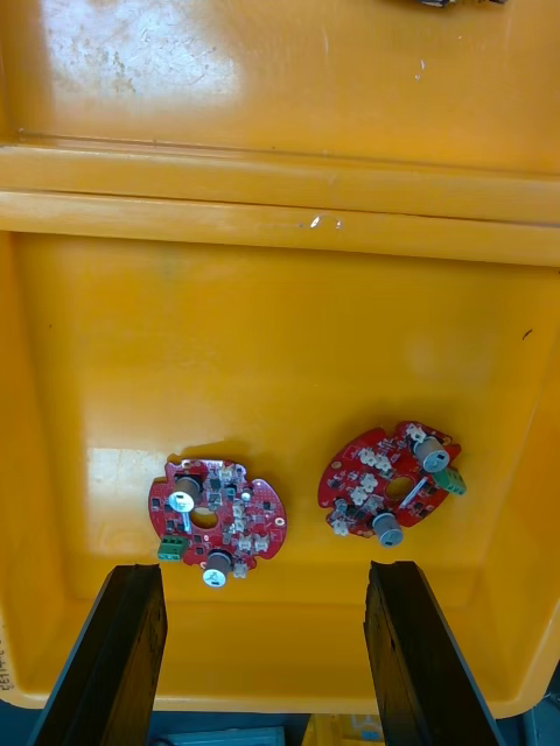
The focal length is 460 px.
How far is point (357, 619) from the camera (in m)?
0.333
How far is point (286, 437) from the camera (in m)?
0.283
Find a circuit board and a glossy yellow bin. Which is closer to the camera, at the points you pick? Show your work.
Circuit board: at (224, 511), depth ≈ 28.9 cm
Glossy yellow bin: at (271, 239), depth ≈ 17.5 cm
Compare the depths: 17.5 < 28.9
Answer: glossy yellow bin
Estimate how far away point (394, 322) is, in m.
0.254
